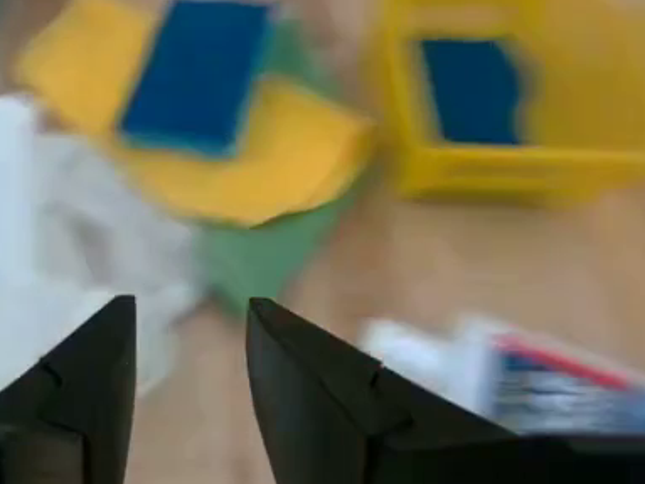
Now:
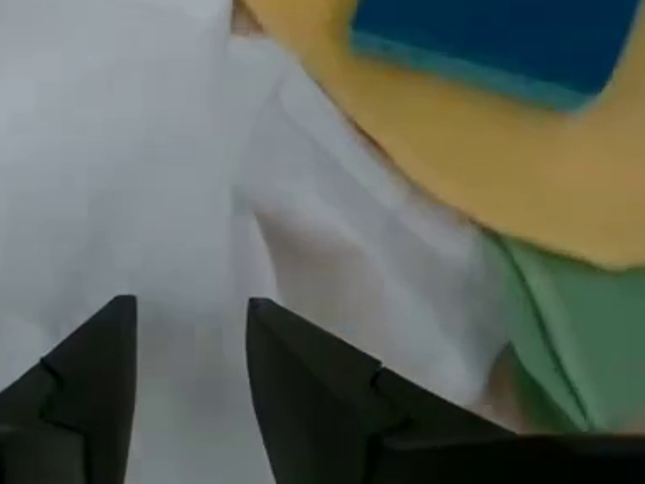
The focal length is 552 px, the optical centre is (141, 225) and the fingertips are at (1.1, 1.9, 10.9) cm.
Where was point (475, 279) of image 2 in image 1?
[196, 251]
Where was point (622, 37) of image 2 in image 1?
[237, 111]
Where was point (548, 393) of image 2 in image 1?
[235, 297]
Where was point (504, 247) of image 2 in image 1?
[207, 232]
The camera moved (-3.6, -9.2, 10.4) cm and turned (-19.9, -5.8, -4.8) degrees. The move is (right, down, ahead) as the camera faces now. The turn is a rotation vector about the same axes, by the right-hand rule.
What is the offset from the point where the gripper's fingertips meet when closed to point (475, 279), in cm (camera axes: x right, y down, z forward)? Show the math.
In image 1: (196, 251)
Lens distortion: small
Corrected for the turn = (196, 251) rotated by (19.9, 5.8, 4.8) degrees = (263, 60)
Parallax in y = 60 - 279 = -219 px
Pixels from centre = 60 - 225 = -165 px
Depth = (focal length × move down - pixels from centre × move ahead) / parallax = (552 × (-9.2) - (-165) × 10.4) / (-219) = (-5078.4 - (-1716)) / (-219) = -3362.4 / (-219) = 15.4 cm
Right of the camera = (x - centre x) × depth / focal length = (475 - 141) × 15.4 / 552 = 9.3 cm
Down from the camera = (y - centre y) × depth / focal length = (279 - 225) × 15.4 / 552 = 1.5 cm
From the fingertips = (right, down, depth) - fingertips = (9.3, 1.5, 15.4) - (1.1, 1.9, 10.9) = (8.2, -0.4, 4.5) cm
Between the fingers? no
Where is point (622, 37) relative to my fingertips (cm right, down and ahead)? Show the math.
In image 1: (237, 111)
Lens distortion: small
Corrected for the turn = (237, 111) rotated by (19.9, 5.8, 4.8) degrees = (335, -107)
Parallax in x = 335 - 622 = -287 px
Pixels from centre = 335 - 141 = 194 px
Depth = (focal length × move right - pixels from centre × move ahead) / parallax = (552 × (-3.6) - 194 × 10.4) / (-287) = (-1987.2 - 2017.6) / (-287) = -4004.8 / (-287) = 14.0 cm
Right of the camera = (x - centre x) × depth / focal length = (622 - 141) × 14.0 / 552 = 12.2 cm
Down from the camera = (y - centre y) × depth / focal length = (37 - 225) × 14.0 / 552 = -4.8 cm
From the fingertips = (right, down, depth) - fingertips = (12.2, -4.8, 14.0) - (1.1, 1.9, 10.9) = (11.1, -6.7, 3.1) cm
Between the fingers? no
